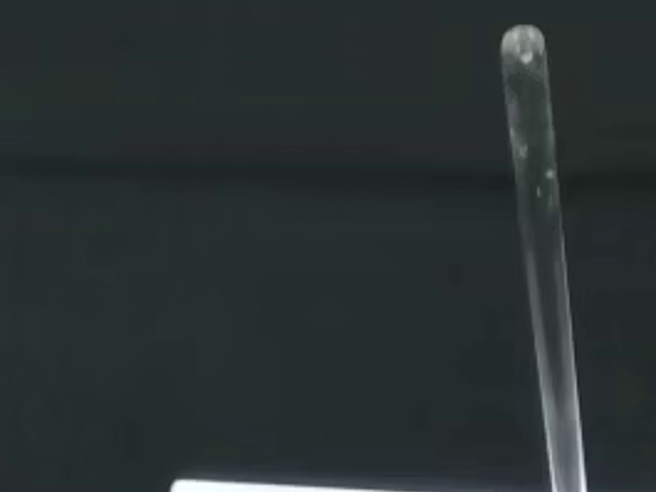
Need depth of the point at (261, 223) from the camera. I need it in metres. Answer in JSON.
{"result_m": 0.585}
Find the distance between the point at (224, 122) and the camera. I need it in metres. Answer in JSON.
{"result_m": 0.627}
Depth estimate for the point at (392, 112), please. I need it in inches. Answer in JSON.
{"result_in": 24.4}
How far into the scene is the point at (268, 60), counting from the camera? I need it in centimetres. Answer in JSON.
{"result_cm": 65.1}
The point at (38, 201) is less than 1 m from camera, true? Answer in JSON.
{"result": true}
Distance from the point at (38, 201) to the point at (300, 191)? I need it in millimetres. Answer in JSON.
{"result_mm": 104}
